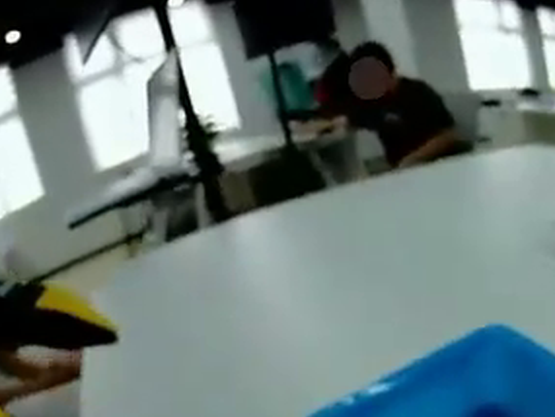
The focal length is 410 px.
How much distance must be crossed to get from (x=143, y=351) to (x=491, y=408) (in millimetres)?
311

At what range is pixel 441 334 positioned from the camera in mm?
284

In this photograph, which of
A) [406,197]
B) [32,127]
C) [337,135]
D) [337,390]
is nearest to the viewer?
[337,390]

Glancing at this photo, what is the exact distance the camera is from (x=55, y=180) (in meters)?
3.88

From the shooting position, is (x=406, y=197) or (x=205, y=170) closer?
(x=406, y=197)

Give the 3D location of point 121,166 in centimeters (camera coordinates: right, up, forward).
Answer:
(-159.8, 50.3, 408.6)

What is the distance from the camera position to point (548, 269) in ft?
1.12

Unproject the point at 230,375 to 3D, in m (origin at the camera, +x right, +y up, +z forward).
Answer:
(-0.037, -0.126, 0.296)

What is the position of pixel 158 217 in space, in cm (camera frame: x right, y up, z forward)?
(-66.5, -2.8, 226.7)

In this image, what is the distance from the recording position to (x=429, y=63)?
11.660 feet

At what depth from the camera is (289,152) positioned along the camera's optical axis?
6.359ft

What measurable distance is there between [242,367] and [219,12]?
178.63 inches

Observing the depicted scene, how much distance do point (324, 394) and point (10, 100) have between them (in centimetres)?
459.1

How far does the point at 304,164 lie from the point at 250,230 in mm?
1774

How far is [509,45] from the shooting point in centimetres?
478.0

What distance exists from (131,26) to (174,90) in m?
3.81

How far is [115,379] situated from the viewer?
0.33 meters

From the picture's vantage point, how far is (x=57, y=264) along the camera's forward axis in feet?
13.04

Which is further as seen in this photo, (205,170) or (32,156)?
(32,156)

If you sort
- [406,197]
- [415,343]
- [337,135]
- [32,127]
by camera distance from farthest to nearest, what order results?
[32,127] > [337,135] > [406,197] > [415,343]

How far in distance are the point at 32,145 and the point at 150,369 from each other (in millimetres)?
4288

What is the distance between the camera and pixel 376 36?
388.4 centimetres

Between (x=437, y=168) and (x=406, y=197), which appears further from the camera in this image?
(x=437, y=168)
